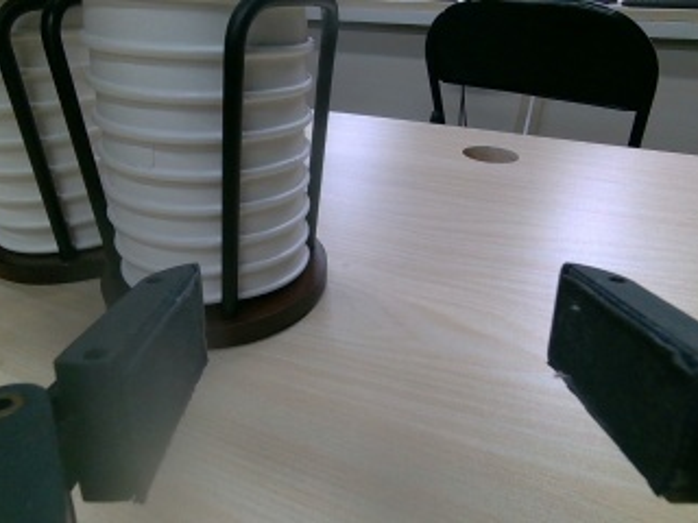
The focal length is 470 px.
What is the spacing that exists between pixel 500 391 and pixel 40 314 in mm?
203

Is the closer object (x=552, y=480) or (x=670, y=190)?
(x=552, y=480)

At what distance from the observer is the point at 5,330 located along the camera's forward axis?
0.202 meters

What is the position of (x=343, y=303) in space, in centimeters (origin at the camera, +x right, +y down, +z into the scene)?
(-0.3, 2.0, 22.8)

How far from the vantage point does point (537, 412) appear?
0.568 ft

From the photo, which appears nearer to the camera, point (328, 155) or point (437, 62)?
point (328, 155)

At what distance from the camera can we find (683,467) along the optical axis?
6.9 cm

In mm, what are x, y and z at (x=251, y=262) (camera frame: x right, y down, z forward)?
(-40, 0, 192)

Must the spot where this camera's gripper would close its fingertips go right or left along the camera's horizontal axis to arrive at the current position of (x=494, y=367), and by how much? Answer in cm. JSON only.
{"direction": "right", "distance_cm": 5.3}

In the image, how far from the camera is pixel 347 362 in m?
0.192

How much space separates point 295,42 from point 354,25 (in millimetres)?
1525

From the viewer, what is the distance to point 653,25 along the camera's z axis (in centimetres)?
124.7

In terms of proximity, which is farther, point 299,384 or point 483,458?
point 299,384

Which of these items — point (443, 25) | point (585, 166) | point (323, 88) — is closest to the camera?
point (323, 88)

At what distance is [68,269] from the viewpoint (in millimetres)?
232

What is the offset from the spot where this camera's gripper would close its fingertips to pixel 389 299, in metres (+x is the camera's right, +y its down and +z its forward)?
(0.014, 0.010, 0.119)

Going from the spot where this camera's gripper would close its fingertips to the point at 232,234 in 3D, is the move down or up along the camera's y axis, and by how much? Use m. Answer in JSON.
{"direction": "up", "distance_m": 0.019}

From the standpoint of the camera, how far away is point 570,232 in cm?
30.4

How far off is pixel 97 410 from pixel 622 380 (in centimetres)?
8.2

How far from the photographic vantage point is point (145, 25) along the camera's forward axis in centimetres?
14.6

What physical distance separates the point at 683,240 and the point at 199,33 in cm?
30.5

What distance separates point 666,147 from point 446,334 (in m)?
1.492

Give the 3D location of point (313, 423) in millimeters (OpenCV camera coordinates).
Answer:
(-13, 57, 165)

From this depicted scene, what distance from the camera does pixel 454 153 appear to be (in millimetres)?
436

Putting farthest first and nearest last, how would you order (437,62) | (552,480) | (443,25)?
(437,62) > (443,25) > (552,480)

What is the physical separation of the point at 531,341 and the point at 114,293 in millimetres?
185

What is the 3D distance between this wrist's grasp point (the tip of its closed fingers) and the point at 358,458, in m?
0.069
